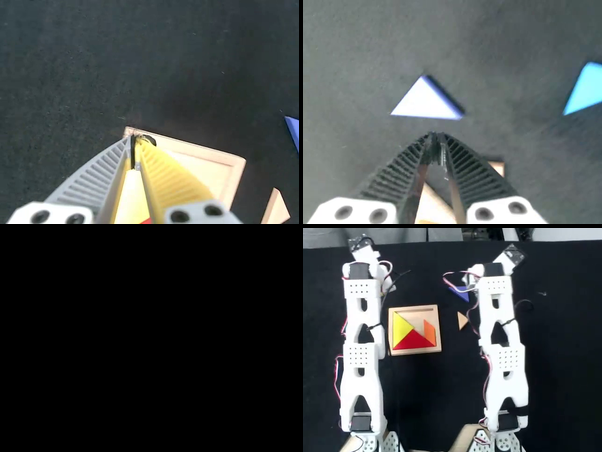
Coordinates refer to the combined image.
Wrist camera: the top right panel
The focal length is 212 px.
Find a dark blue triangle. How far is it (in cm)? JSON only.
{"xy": [427, 100], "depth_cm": 19.0}
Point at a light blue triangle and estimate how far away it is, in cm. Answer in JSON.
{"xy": [585, 88], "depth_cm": 14.2}
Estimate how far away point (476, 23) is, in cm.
16.3
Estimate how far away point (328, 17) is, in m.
0.21
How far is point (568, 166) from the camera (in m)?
0.17
